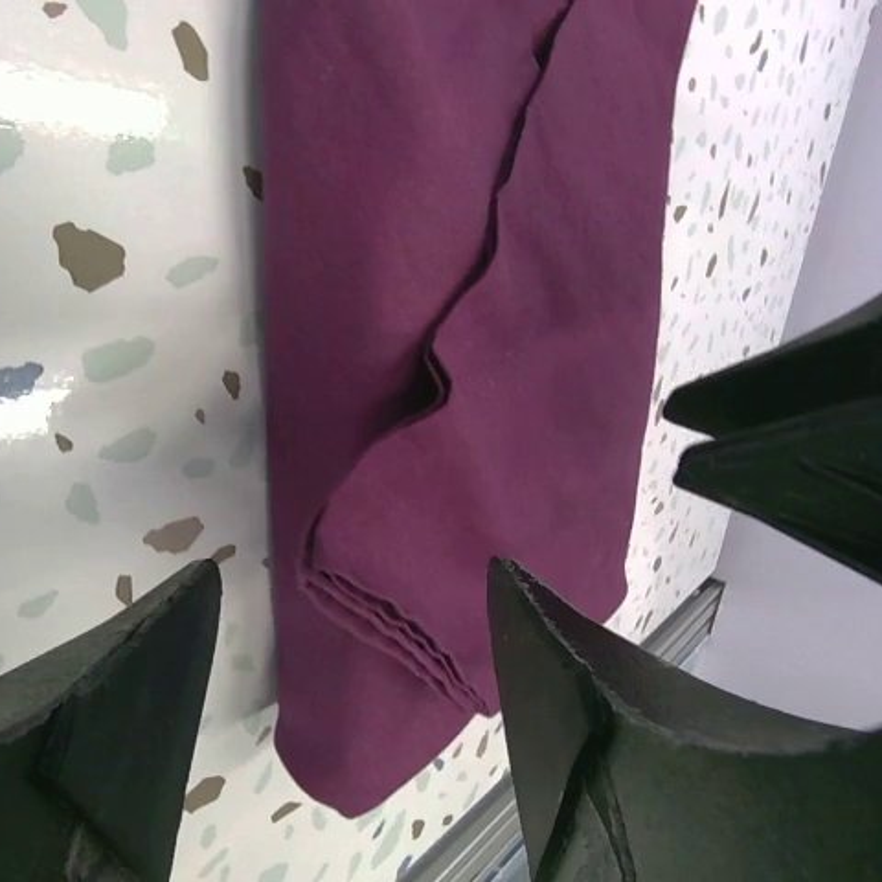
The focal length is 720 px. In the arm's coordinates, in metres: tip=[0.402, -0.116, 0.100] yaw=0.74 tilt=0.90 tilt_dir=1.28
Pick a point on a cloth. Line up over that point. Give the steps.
Cloth: pixel (465, 157)
Spot straight below the gripper: (134, 445)
Gap right in the picture ~ 0.091 m
Gap up in the picture ~ 0.075 m
Picture right, in the arm's axes = (cos(yaw), sin(yaw)) = (cos(0.74), sin(0.74)) = (0.738, 0.674)
Picture up, in the arm's axes = (-sin(yaw), cos(yaw)) = (-0.674, 0.738)
Move = gap right * picture right + gap up * picture up = 0.091 * (0.738, 0.674) + 0.075 * (-0.674, 0.738) = (0.017, 0.117) m
New position = tip + move = (0.402, -0.116) + (0.017, 0.117) = (0.419, 0.001) m
Distance to move = sqrt(0.017**2 + 0.117**2) = 0.118 m
Lined up to begin with (within 0.02 m)? 0.118 >= 0.02, so no
